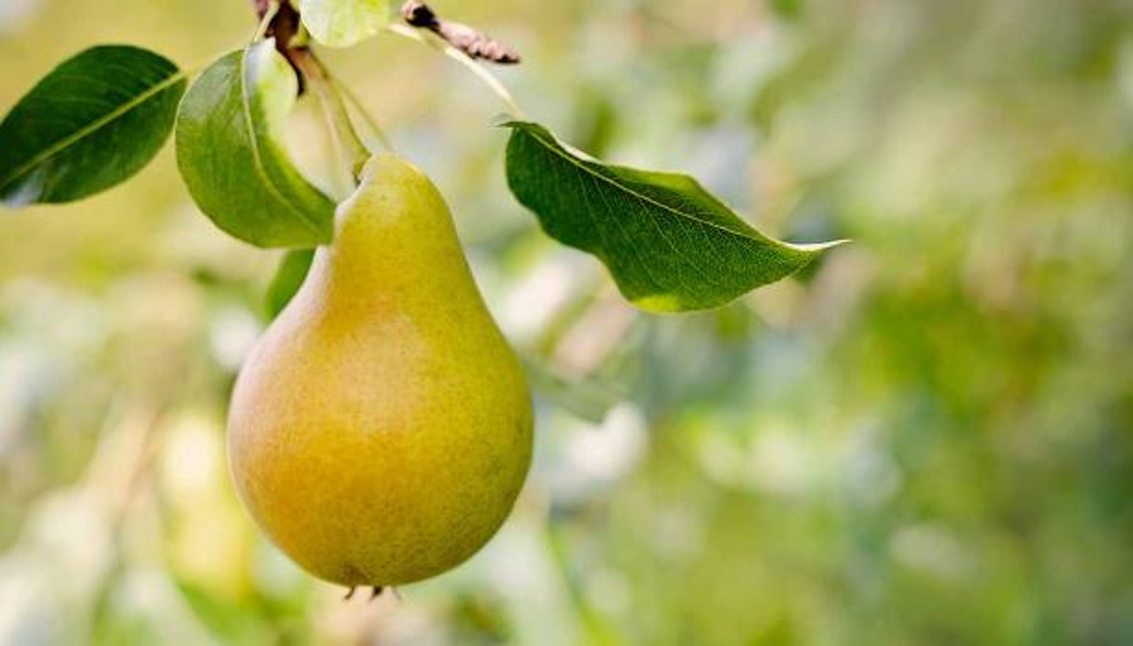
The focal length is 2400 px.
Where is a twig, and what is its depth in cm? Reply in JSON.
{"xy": [462, 61], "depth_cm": 52.5}
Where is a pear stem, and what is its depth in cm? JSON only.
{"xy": [334, 117], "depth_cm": 52.9}
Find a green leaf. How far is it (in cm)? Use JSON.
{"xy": [644, 226], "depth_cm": 52.1}
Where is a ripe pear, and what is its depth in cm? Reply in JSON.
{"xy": [381, 397], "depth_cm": 50.3}
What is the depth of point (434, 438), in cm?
50.3
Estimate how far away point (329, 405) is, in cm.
50.3
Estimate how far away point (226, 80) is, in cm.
48.9
